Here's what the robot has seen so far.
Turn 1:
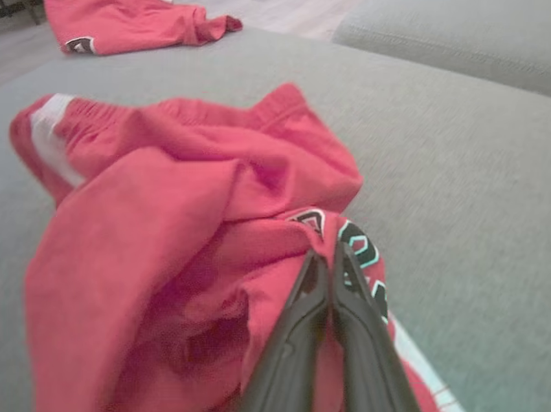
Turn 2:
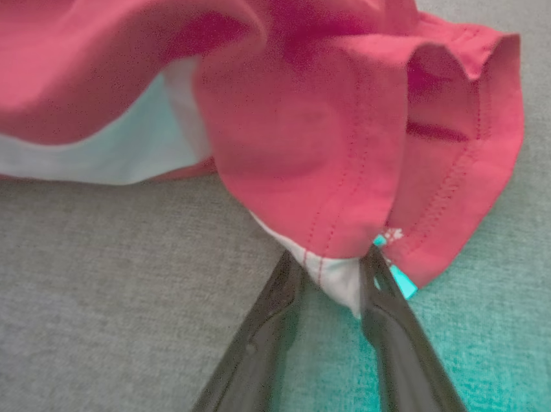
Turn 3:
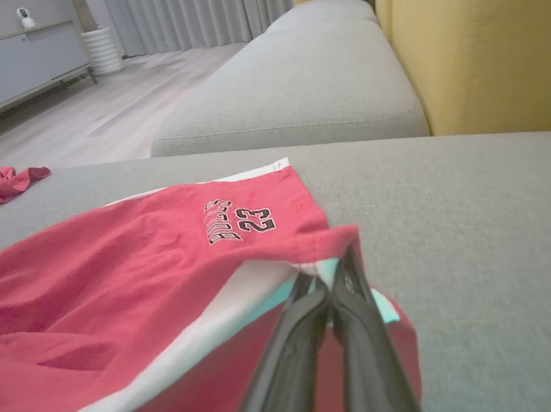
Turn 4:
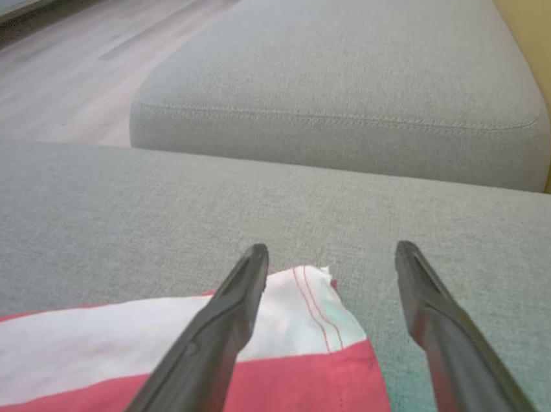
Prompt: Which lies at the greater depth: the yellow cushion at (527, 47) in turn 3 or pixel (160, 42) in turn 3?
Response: It would be pixel (160, 42) in turn 3.

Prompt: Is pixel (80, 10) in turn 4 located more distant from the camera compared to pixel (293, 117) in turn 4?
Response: Yes

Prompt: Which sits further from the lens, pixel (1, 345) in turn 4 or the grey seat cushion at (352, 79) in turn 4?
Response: The farther one is the grey seat cushion at (352, 79) in turn 4.

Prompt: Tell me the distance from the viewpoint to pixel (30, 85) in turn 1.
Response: It's 40.9 cm away.

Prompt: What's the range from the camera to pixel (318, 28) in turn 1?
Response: Roughly 143.7 cm.

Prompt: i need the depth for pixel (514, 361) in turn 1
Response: Depth: 12.8 cm.

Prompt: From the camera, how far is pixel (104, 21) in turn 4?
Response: I'd say 213.7 cm.

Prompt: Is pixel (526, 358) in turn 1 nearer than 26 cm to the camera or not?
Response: Yes

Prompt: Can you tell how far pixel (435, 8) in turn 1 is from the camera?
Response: Approximately 50.7 cm.

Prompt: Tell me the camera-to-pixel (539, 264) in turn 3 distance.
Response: About 19.2 cm.

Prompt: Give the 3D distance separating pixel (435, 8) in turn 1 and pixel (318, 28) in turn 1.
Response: My estimate is 103.9 cm.

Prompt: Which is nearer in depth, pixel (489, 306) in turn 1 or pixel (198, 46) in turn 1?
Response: Pixel (489, 306) in turn 1 is nearer the lens.

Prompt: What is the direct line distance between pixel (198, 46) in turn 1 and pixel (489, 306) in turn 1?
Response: I get 42.1 cm.

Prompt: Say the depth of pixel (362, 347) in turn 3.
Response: About 6.3 cm.

